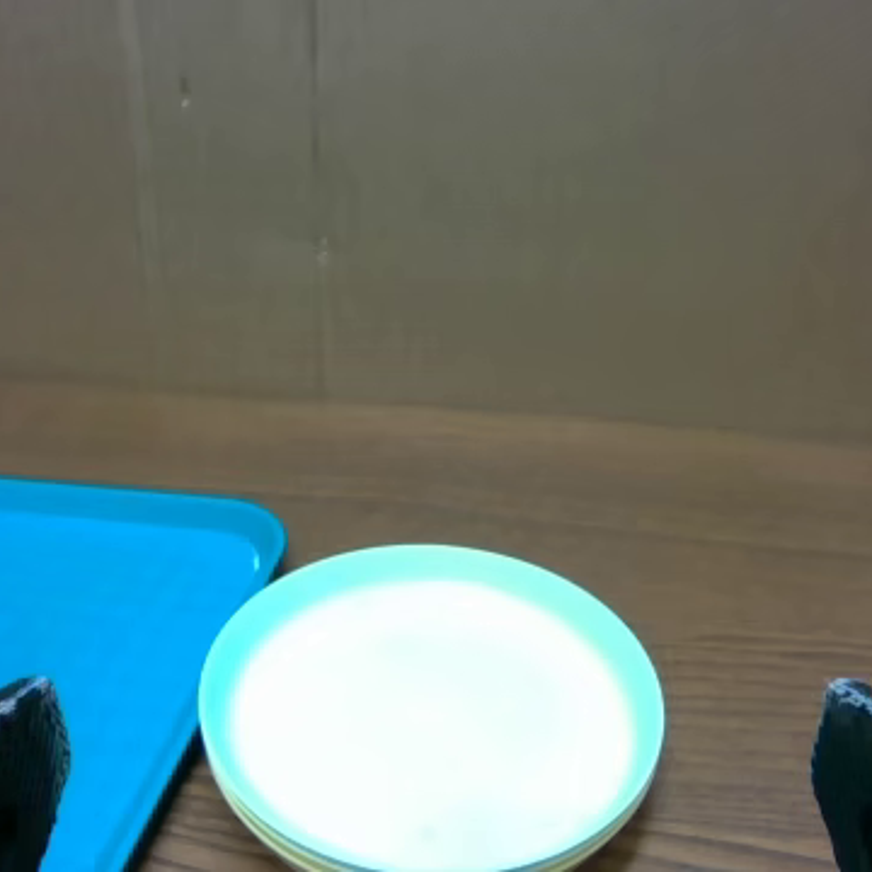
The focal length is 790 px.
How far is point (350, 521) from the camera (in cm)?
48.3
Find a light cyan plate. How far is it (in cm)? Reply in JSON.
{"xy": [359, 580], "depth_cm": 39.0}
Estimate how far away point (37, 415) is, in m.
0.612
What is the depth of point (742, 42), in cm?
51.3
